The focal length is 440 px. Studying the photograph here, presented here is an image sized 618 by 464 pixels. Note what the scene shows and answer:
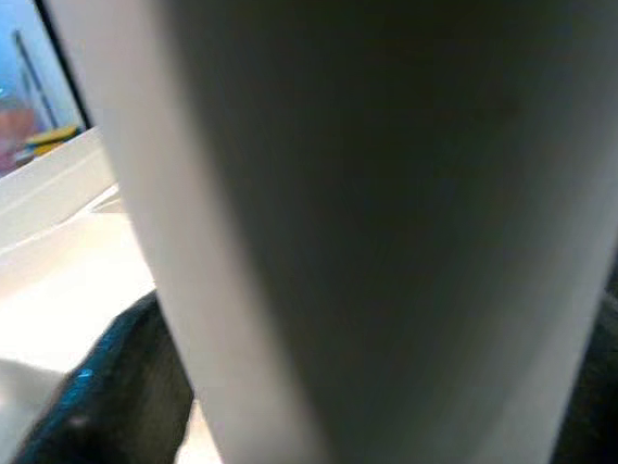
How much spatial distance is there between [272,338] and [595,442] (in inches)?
1.82

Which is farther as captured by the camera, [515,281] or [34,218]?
[34,218]

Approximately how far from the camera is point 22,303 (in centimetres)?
25.5

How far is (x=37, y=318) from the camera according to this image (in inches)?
9.52

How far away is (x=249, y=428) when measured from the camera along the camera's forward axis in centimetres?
6.0

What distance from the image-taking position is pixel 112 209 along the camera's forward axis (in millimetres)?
327

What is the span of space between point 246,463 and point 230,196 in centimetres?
4.2

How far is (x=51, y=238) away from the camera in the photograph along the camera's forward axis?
0.901ft

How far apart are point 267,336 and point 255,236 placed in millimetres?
14

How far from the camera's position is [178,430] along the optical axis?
73 mm

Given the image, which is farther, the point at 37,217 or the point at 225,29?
the point at 37,217

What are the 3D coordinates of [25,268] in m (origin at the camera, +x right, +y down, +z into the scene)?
(-0.175, 0.023, 0.265)

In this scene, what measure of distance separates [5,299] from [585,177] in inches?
11.80

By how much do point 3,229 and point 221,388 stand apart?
307mm

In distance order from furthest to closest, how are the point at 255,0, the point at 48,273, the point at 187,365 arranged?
the point at 48,273
the point at 187,365
the point at 255,0

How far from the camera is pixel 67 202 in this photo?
1.099ft

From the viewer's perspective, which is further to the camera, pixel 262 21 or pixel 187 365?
pixel 187 365

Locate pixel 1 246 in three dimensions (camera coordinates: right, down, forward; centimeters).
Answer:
(-20.6, 0.9, 28.8)

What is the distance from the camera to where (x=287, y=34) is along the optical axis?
0.04 metres

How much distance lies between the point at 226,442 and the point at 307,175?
0.150ft

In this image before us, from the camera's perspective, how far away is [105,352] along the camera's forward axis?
61mm

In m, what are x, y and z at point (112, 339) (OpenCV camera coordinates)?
(-0.029, 0.016, 0.063)

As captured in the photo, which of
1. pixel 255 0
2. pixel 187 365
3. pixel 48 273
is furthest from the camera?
pixel 48 273
